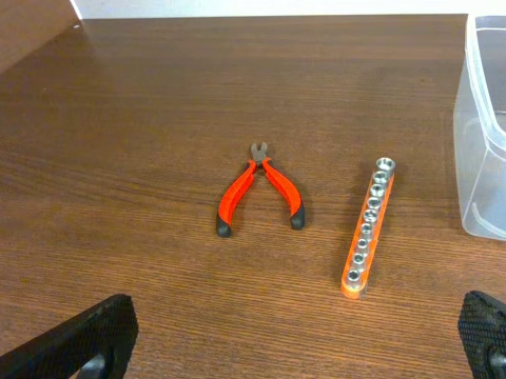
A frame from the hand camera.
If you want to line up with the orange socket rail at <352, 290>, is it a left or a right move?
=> Right
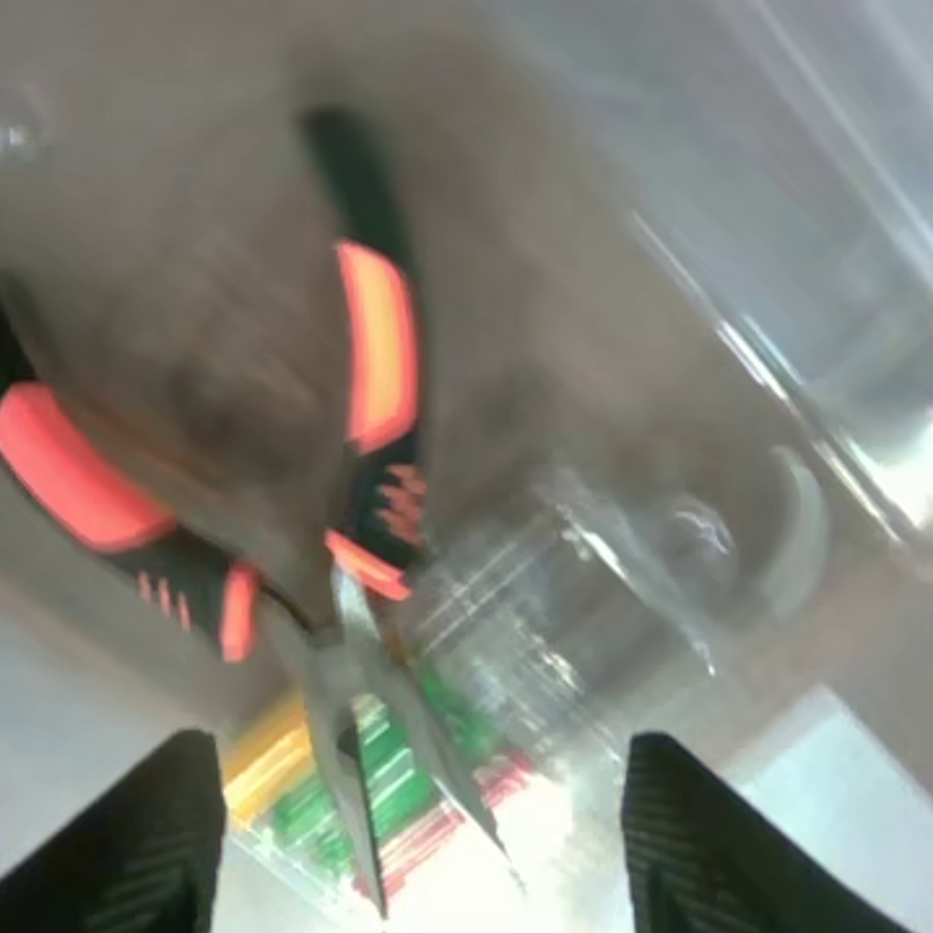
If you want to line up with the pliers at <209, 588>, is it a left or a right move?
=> Left
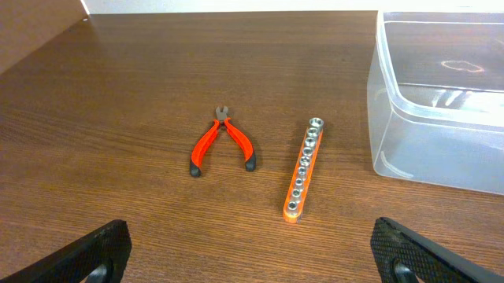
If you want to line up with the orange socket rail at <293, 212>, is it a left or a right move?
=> Right
